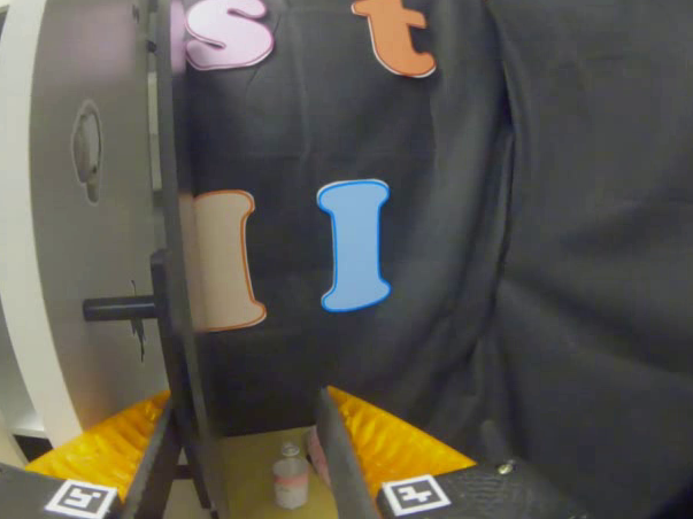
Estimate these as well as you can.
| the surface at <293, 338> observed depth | 69.3cm |
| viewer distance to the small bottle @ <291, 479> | 48.2cm |
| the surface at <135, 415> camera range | 10.4cm |
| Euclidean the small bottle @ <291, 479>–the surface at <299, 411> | 25.1cm |
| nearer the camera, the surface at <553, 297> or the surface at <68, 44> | The surface at <68, 44> |
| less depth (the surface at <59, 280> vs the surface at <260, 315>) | The surface at <59, 280> |
